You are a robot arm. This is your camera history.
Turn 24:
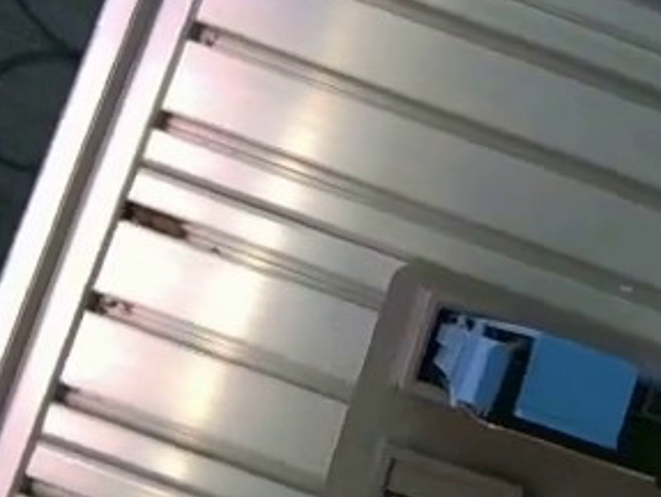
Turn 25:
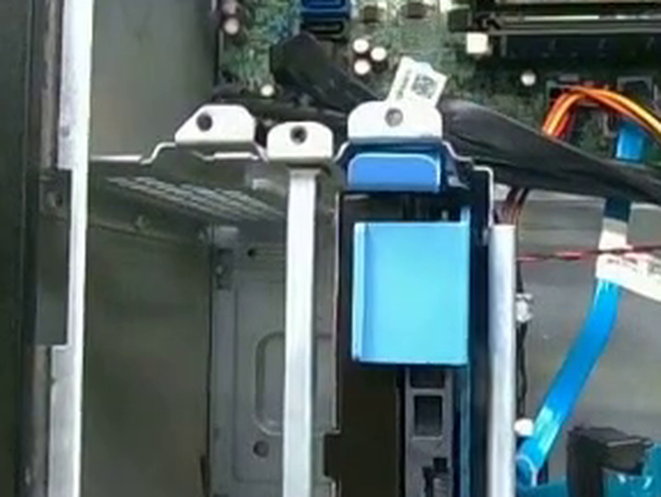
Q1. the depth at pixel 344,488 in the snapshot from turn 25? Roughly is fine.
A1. 171 mm

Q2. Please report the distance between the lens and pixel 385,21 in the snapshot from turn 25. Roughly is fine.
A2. 312 mm

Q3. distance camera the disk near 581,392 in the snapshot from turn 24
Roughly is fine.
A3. 215 mm

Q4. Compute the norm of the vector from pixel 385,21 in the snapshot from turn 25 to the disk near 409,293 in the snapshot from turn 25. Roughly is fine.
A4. 169 mm

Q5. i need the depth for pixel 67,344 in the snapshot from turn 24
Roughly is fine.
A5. 384 mm

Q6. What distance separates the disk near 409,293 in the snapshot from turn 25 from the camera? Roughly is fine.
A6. 167 mm

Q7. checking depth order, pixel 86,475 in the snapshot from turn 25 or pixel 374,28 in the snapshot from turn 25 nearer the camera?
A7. Pixel 86,475 in the snapshot from turn 25

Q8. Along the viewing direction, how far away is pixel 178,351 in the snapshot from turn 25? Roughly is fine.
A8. 291 mm

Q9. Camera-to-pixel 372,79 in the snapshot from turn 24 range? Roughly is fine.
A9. 383 mm

